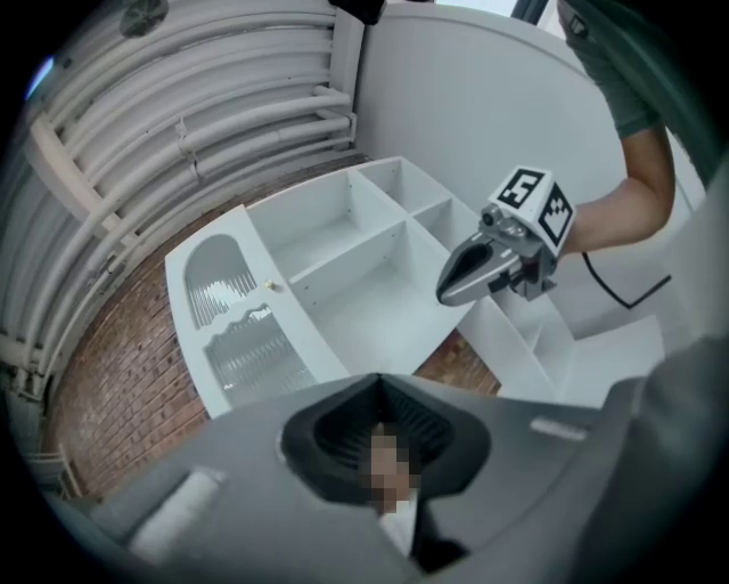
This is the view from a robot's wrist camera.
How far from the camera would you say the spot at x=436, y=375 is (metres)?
0.728 m.
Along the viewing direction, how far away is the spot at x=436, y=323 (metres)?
0.691 m.
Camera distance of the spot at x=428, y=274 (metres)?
0.616 m.
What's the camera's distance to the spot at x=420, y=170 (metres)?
0.707 m.
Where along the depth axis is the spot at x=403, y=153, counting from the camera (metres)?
0.993 m.
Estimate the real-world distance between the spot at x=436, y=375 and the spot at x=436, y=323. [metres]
0.266 m.
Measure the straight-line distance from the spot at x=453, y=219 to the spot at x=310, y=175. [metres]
1.003 m.
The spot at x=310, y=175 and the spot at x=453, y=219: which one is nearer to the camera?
The spot at x=453, y=219.
